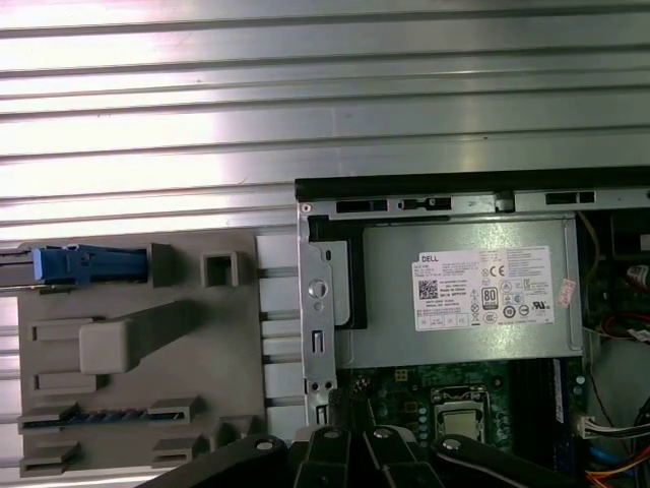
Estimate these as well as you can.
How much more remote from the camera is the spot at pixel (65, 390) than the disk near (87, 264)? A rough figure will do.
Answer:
4 inches
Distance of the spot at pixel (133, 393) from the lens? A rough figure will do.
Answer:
14 inches
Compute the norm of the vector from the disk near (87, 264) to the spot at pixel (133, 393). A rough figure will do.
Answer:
7 inches
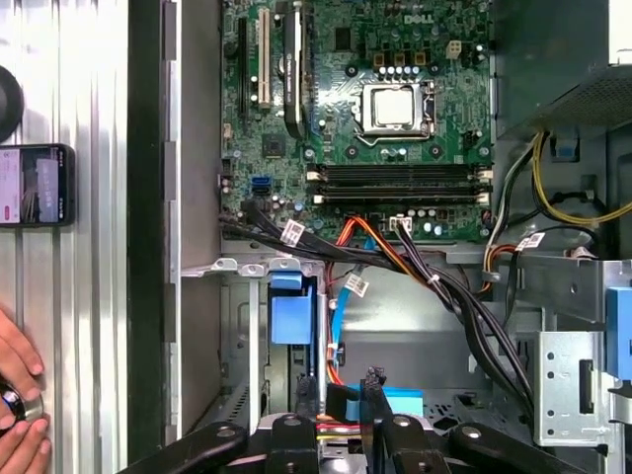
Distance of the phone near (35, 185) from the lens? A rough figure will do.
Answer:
15 inches
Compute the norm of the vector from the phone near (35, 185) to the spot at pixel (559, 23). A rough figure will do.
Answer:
18 inches
